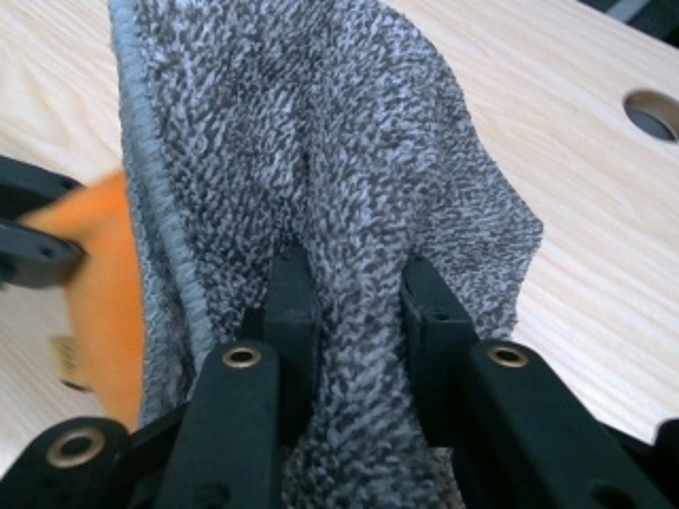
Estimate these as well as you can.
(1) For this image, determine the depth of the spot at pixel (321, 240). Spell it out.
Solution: nine centimetres
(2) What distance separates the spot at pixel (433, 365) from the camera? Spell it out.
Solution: eight centimetres
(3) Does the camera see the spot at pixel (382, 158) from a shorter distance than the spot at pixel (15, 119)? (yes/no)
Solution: yes
